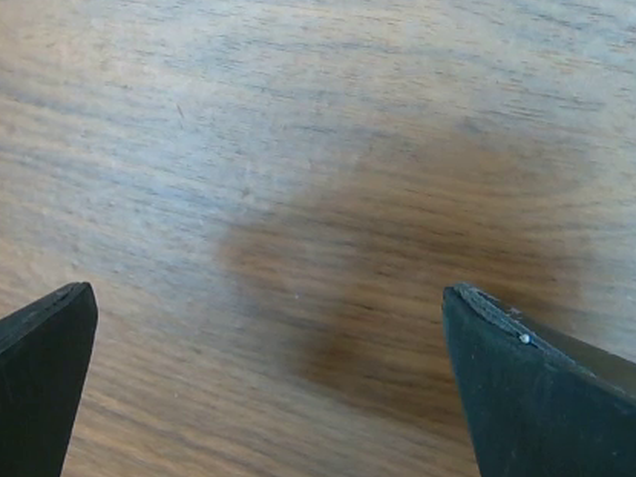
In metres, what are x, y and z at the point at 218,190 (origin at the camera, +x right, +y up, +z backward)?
(-0.030, 0.014, -0.179)

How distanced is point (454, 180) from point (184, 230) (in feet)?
0.27

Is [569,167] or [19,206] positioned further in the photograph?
[19,206]

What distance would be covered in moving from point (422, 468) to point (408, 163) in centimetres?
8.8

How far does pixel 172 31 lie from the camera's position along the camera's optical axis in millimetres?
173

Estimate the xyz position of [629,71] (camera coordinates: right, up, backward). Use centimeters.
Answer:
(7.3, 4.0, -14.7)

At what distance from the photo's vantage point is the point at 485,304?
12.9 centimetres

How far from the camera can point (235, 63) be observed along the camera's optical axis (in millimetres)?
170

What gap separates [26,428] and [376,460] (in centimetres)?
10.8

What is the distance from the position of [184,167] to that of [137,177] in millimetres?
17

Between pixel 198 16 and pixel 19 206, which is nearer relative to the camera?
pixel 198 16

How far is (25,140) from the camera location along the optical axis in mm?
193

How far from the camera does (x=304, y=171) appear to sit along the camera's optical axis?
0.560ft

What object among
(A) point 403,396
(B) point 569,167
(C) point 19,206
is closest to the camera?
(B) point 569,167

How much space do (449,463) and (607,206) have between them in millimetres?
83

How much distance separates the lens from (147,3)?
173 mm

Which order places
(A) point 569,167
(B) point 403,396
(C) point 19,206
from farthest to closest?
1. (C) point 19,206
2. (B) point 403,396
3. (A) point 569,167

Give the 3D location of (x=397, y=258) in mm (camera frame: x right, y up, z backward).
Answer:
(22, -5, -169)

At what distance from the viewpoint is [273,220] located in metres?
0.18

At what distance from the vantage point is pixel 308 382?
0.18 m

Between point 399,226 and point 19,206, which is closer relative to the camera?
point 399,226

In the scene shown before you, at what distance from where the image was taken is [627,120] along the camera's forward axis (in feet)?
0.49
